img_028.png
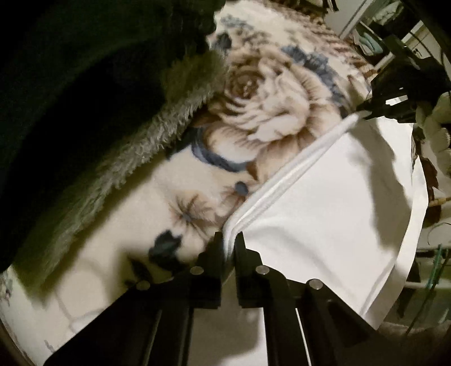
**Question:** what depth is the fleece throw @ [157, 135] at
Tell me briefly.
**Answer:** Approximately 11.6 cm.

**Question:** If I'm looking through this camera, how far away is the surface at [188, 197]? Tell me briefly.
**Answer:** The camera is 12.9 cm from the surface at [188, 197].

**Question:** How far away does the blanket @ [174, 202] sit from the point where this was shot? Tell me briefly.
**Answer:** Roughly 12.6 cm from the viewpoint.

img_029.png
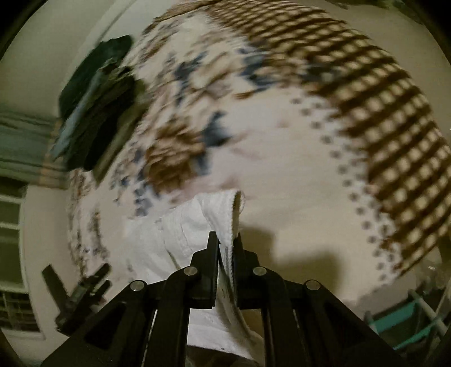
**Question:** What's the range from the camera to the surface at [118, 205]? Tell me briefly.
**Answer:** Maybe 40.6 cm.

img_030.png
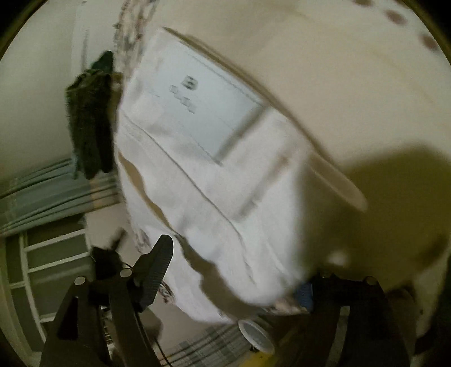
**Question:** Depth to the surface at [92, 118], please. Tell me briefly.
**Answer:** Somewhere near 34.4 cm.

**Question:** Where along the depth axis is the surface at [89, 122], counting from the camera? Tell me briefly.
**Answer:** I'd estimate 34.4 cm.

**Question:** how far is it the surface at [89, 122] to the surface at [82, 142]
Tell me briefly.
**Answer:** Close to 6.7 cm.

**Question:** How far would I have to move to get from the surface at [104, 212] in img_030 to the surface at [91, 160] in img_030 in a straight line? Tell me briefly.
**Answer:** Approximately 133.3 cm.

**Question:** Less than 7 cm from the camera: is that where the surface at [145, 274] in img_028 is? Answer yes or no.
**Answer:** No

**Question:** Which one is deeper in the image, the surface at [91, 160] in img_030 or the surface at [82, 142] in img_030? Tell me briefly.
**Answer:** The surface at [91, 160] in img_030 is the more distant one.

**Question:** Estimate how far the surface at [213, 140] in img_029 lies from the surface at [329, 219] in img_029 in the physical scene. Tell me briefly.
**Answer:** I'd say 19.3 cm.

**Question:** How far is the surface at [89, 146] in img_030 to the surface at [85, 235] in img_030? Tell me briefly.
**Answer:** Approximately 159.6 cm.

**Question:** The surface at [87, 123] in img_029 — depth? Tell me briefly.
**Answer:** The depth is 32.3 cm.

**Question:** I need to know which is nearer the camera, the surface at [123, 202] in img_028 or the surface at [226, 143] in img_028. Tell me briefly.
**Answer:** Should be the surface at [123, 202] in img_028.

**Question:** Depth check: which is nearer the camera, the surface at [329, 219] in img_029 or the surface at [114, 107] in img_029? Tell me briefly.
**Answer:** The surface at [329, 219] in img_029 is closer.

